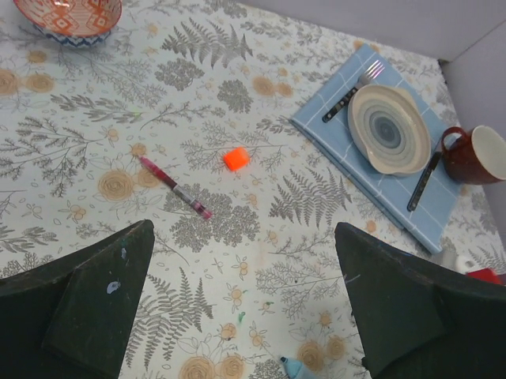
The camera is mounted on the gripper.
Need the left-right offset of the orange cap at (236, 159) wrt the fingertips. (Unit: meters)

0.015 meters left

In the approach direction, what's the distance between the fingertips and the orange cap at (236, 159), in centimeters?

23.1 centimeters

